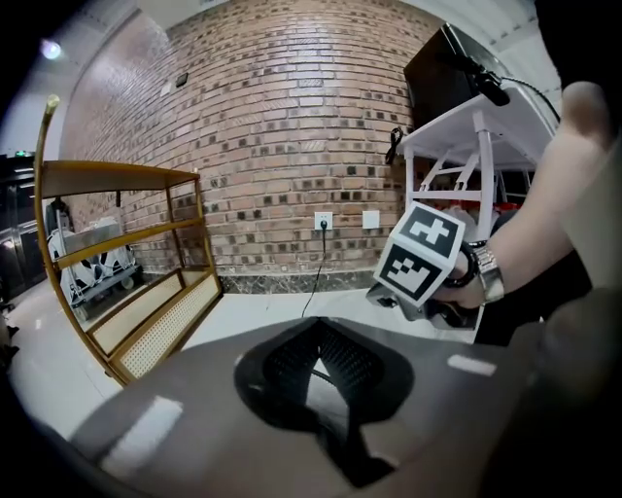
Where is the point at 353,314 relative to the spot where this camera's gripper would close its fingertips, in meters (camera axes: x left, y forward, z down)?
(-0.165, 0.513, 0.255)

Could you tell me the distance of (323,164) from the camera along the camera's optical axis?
2.091ft

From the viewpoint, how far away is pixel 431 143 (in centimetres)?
43.2

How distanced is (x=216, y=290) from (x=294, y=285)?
0.437 metres

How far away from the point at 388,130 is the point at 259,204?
2.466 ft

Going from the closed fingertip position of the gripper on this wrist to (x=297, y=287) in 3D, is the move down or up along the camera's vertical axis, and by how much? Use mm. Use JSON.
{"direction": "down", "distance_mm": 172}

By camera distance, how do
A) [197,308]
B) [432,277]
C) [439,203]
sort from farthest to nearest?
1. [439,203]
2. [197,308]
3. [432,277]

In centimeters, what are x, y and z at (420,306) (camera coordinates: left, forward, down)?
(-11.6, 13.6, 6.6)

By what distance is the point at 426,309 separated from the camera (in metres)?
0.135

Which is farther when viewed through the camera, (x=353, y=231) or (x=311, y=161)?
(x=353, y=231)

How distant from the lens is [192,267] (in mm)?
724

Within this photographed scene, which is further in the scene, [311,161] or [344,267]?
[344,267]

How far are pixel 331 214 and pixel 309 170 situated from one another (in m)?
0.235

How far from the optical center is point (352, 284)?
801 mm

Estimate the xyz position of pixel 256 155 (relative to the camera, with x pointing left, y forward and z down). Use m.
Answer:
(0.284, 0.611, -0.441)

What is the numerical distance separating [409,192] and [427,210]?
21.25 inches

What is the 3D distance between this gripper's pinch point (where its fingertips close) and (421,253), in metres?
0.097

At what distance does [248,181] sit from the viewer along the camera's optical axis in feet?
2.121

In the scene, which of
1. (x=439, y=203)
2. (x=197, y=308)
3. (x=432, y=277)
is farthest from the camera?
(x=439, y=203)

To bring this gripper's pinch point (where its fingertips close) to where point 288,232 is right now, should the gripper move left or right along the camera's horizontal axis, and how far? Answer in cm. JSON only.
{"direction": "left", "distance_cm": 14.3}

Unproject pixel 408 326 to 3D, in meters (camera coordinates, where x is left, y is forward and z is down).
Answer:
(-0.394, 0.516, 0.336)

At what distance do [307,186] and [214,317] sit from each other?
30.76 inches

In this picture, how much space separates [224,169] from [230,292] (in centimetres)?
68.7

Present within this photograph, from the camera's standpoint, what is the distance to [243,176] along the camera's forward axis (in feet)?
2.096

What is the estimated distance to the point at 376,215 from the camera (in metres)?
0.708

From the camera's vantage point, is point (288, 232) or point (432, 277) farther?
point (288, 232)

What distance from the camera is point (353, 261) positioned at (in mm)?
779
